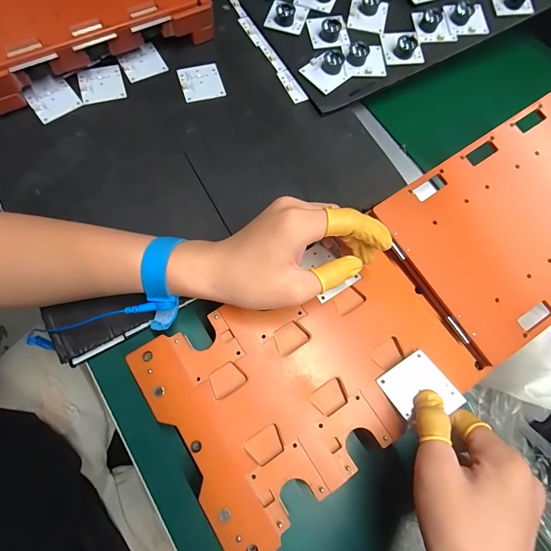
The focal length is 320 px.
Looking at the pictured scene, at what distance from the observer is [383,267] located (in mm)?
286

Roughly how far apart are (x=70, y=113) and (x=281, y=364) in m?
0.332

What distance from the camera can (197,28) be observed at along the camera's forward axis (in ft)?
1.180

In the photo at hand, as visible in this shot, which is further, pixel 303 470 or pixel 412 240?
pixel 412 240

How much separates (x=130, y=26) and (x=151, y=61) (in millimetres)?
41

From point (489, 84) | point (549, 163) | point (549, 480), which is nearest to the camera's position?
point (549, 480)

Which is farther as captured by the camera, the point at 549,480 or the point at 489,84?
the point at 489,84

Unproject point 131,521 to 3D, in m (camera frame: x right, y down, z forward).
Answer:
(-0.181, 0.309, 0.400)

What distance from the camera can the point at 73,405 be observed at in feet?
1.404

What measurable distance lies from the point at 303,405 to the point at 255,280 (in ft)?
0.347

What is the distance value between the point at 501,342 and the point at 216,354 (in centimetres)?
22.6

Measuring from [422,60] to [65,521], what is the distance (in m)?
0.606

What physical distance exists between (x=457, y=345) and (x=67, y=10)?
1.842 ft

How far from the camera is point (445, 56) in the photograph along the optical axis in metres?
0.378

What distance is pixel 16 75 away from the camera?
30.5 centimetres

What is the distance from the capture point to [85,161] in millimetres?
318

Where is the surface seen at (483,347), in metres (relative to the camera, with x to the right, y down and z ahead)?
(0.165, 0.057, 0.256)

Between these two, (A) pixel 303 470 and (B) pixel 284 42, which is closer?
(A) pixel 303 470

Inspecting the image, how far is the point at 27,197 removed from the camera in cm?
30.4

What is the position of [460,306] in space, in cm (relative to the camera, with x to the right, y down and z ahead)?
(15.0, 2.5, 26.3)

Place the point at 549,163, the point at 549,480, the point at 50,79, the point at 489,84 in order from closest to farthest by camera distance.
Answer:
the point at 549,480
the point at 549,163
the point at 50,79
the point at 489,84

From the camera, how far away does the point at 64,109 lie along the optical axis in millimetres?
336

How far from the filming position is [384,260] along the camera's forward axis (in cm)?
28.8
